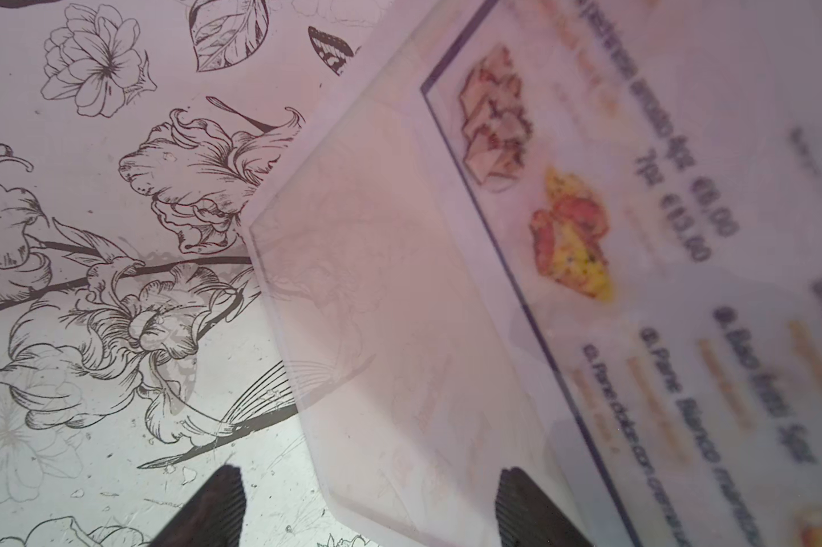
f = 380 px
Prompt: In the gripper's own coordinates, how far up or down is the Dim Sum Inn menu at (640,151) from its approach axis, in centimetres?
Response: 7.5 centimetres up.

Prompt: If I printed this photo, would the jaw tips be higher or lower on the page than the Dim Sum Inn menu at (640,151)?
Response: Lower.

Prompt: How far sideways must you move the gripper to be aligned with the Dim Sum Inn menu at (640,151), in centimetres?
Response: 4.7 centimetres right.

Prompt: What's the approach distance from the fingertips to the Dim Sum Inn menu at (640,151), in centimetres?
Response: 0.7 centimetres.

